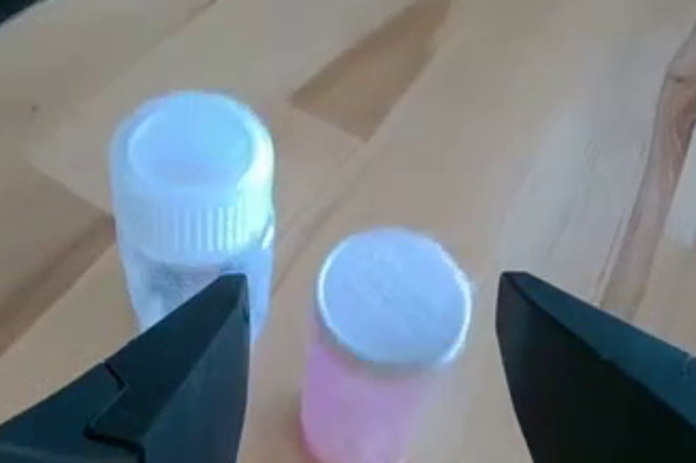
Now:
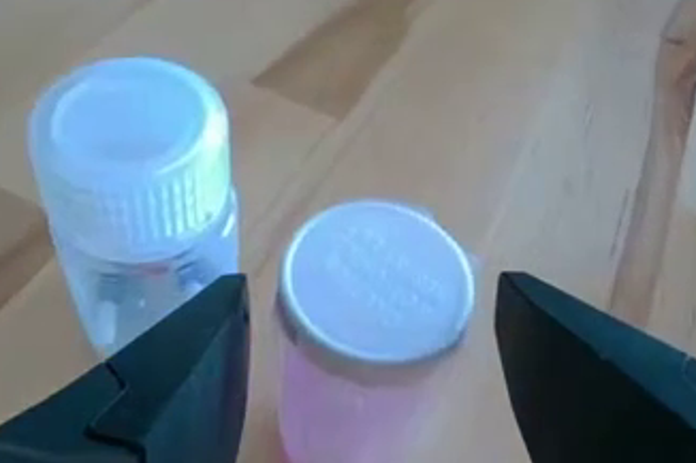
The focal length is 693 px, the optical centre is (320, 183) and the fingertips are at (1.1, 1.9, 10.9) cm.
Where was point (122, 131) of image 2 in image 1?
[185, 160]
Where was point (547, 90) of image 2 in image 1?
[554, 123]
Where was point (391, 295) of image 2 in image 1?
[403, 310]
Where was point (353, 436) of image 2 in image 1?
[364, 424]
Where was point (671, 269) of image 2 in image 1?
[653, 297]
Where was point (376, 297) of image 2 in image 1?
[391, 311]
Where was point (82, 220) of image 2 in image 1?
[149, 231]
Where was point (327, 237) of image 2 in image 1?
[353, 260]
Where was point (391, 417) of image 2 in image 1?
[397, 409]
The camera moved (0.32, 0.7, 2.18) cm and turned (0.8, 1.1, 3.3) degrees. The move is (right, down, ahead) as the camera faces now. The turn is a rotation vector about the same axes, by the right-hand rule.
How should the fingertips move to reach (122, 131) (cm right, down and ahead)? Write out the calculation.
Same point in image 1: (185, 160)
Lens distortion: small
Without the rotation = (185, 160) rotated by (-0.8, -1.1, -3.3) degrees = (170, 178)
Shift in x = 170 - 122 = 48 px
Pixels from centre = 170 - 320 = -150 px
Depth = (focal length × move right - pixels from centre × move ahead) / shift = (693 × 0.32 - (-150) × 2.18) / 48 = (221.76 - (-327)) / 48 = 548.76 / 48 = 11.4 cm
Right of the camera = (x - centre x) × depth / focal length = (122 - 320) × 11.4 / 693 = -3.3 cm
Down from the camera = (y - centre y) × depth / focal length = (131 - 183) × 11.4 / 693 = -0.9 cm
From the fingertips = (right, down, depth) - fingertips = (-3.3, -0.9, 11.4) - (1.1, 1.9, 10.9) = (-4.4, -2.8, 0.5) cm
Would the fingertips close on that exact spot? no
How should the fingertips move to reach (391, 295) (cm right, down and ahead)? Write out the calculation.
Same point in image 1: (403, 310)
Lens distortion: small
Without the rotation = (403, 310) rotated by (-0.8, -1.1, -3.3) degrees = (397, 315)
Shift in y = 315 - 295 = 20 px
Pixels from centre = 315 - 183 = 132 px
Depth = (focal length × move down - pixels from centre × move ahead) / shift = (693 × 0.7 - 132 × 2.18) / 20 = (485.1 - 287.76) / 20 = 197.34 / 20 = 9.9 cm
Right of the camera = (x - centre x) × depth / focal length = (391 - 320) × 9.9 / 693 = 1.0 cm
Down from the camera = (y - centre y) × depth / focal length = (295 - 183) × 9.9 / 693 = 1.6 cm
From the fingertips = (right, down, depth) - fingertips = (1.0, 1.6, 9.9) - (1.1, 1.9, 10.9) = (-0.1, -0.3, -1.0) cm
Would the fingertips close on that exact spot? yes
